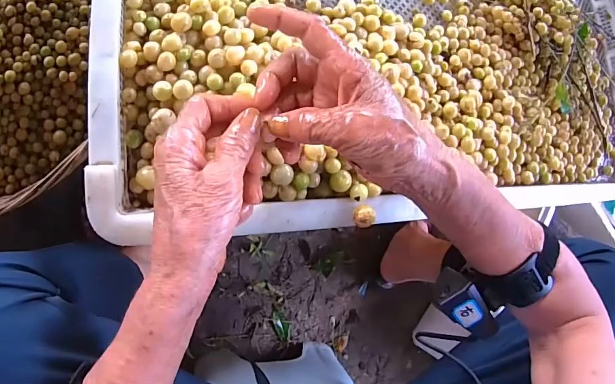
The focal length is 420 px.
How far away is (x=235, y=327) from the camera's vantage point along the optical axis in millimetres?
686

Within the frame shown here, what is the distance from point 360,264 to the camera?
2.435 ft

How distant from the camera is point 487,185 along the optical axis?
0.826 feet

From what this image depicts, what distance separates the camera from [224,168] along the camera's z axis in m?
0.23

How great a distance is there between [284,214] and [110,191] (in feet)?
0.46

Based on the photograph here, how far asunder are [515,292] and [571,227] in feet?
2.18

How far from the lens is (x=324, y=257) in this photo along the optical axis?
2.408 feet

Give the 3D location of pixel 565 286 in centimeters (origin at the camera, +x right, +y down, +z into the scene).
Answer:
(19.8, 6.8, 26.8)

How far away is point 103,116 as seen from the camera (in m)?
0.30

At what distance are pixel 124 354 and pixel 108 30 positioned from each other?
256 mm

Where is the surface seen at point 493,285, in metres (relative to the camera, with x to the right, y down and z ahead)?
(0.140, 0.067, 0.285)

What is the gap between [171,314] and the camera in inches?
8.42

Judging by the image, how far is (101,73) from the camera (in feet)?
0.99

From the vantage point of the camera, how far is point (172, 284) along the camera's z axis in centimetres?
21.3

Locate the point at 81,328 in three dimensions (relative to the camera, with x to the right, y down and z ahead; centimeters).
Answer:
(-16.7, 10.2, 26.8)
